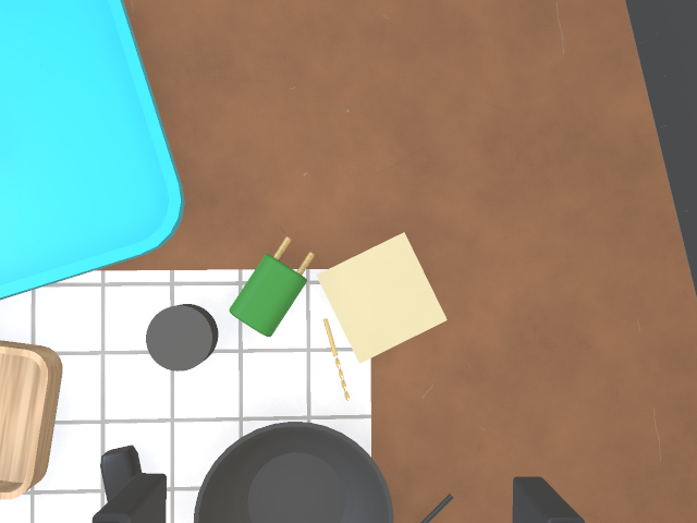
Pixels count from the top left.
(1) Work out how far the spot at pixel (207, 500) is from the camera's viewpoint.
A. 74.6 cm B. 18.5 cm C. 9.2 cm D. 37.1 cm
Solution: D
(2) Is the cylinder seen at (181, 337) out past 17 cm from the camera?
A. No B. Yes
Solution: B
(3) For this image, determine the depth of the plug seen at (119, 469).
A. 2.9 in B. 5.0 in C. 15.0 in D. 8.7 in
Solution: C
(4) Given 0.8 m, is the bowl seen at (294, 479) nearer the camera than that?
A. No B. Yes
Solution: B
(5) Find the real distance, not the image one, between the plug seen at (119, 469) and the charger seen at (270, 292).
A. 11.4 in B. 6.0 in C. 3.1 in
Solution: B
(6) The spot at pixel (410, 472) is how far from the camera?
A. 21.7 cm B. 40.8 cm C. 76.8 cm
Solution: B
